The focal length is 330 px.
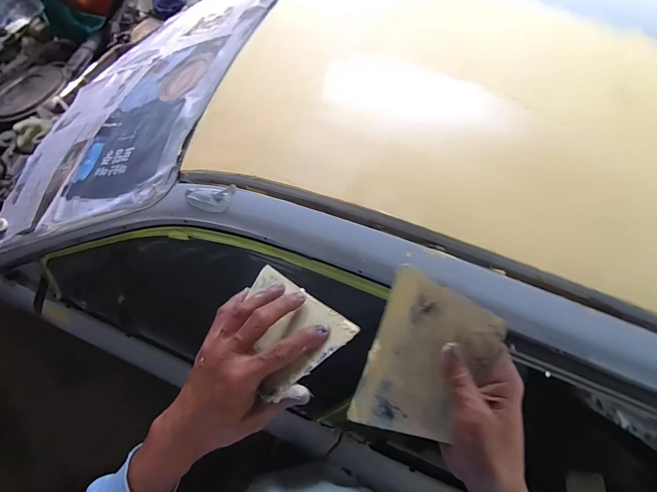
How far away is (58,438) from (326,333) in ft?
7.392

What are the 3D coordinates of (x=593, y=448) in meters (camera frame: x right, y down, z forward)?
(0.885, 0.676, 1.100)

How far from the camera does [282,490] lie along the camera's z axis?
53.7 cm

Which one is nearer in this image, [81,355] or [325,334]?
[325,334]

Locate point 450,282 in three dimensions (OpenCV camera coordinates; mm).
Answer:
(171, 51, 462)

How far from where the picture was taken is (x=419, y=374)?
0.945 ft

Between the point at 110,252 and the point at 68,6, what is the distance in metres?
1.603

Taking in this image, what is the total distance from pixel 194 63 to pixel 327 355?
2.433 feet

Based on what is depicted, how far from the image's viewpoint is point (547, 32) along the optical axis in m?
0.672

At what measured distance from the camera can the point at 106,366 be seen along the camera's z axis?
1.916 m

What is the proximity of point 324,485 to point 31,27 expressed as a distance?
2.424m

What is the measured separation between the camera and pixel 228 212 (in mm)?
511

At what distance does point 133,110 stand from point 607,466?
1.682 m

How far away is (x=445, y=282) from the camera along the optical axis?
0.464m

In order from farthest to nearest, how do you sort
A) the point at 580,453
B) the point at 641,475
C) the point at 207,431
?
the point at 580,453
the point at 641,475
the point at 207,431

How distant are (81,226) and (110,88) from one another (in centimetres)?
57.4

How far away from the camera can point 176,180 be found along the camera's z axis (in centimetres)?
56.4

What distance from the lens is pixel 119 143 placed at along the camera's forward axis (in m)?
0.704

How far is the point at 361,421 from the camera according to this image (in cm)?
29.6

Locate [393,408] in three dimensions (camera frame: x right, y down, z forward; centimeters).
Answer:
(5.8, 14.4, 29.2)

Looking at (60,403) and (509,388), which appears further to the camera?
(60,403)

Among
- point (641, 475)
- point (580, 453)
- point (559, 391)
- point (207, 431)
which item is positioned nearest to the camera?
point (207, 431)

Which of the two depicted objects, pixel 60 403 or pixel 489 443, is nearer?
pixel 489 443
